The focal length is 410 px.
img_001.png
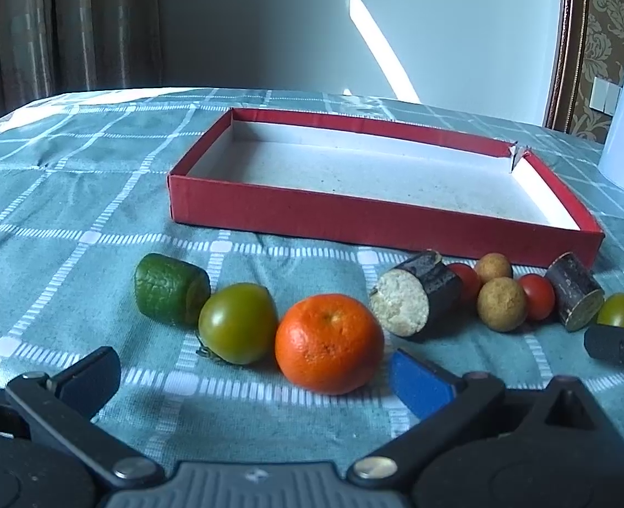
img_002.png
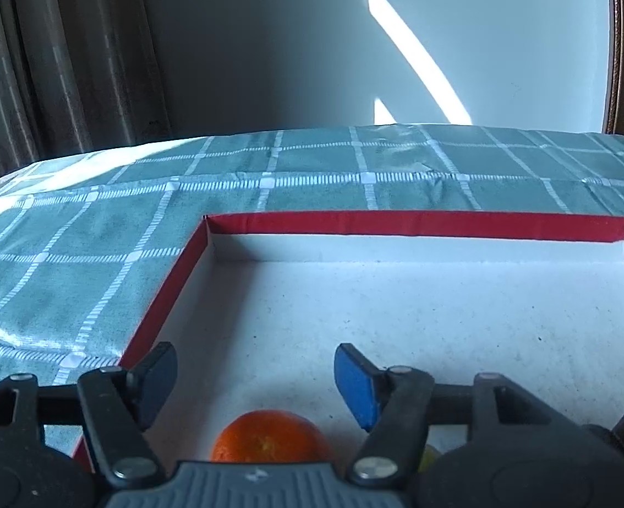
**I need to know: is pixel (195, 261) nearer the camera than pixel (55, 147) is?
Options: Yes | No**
Yes

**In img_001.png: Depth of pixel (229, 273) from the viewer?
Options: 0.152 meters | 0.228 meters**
0.228 meters

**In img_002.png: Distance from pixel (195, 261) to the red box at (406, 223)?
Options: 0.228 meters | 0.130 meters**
0.130 meters

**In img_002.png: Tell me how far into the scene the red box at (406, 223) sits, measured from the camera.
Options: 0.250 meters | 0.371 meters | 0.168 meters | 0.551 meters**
0.250 meters

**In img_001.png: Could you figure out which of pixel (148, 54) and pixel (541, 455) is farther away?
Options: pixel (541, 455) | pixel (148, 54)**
pixel (148, 54)

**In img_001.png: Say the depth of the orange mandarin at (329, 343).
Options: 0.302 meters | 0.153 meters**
0.153 meters

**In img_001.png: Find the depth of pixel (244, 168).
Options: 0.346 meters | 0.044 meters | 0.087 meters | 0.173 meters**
0.346 meters

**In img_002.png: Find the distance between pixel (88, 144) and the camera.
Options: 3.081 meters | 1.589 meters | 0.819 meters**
0.819 meters

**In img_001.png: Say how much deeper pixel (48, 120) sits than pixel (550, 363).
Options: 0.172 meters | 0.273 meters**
0.273 meters

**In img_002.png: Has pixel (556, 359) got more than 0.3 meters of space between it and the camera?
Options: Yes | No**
No

